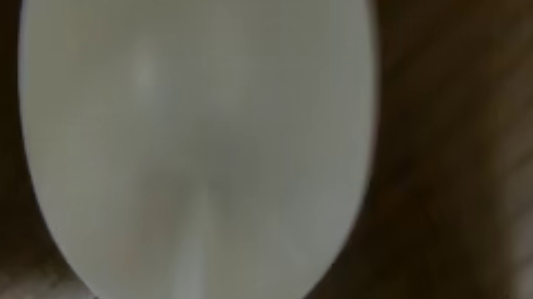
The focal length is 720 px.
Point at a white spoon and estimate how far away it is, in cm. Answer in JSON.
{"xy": [200, 25], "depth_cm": 7.7}
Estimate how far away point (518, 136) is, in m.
0.090
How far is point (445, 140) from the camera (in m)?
0.090
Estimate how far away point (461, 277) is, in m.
0.096
